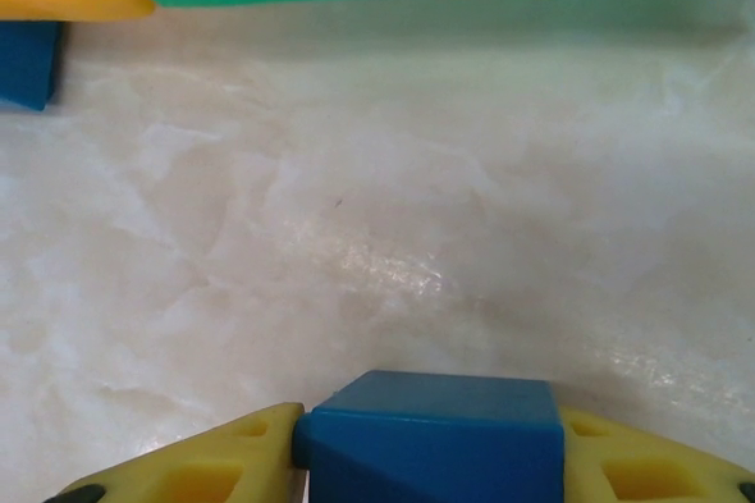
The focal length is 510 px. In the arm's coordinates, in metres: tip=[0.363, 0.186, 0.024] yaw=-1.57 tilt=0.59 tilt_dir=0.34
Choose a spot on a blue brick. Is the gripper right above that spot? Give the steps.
Blue brick: at (433, 449)
Where the gripper would land: (413, 432)
Offset right in the picture ≈ 0.007 m
Offset up in the picture ≈ 0.003 m
Picture right, in the arm's axes = (cos(yaw), sin(yaw)) = (cos(-1.57), sin(-1.57)) = (0.001, -1.000)
Picture up, in the arm's axes = (-sin(yaw), cos(yaw)) = (1.000, 0.001)
Move = offset right × picture right + offset up × picture up = 0.007 × (0.001, -1.000) + 0.003 × (1.000, 0.001) = (0.003, -0.007) m
Goal = tip + move = (0.363, 0.186) + (0.003, -0.007) = (0.366, 0.179) m
Length of the move = √(0.003² + (-0.007)²) = 0.008 m
Lined up (within 0.02 m)? 0.008 < 0.02, so yes
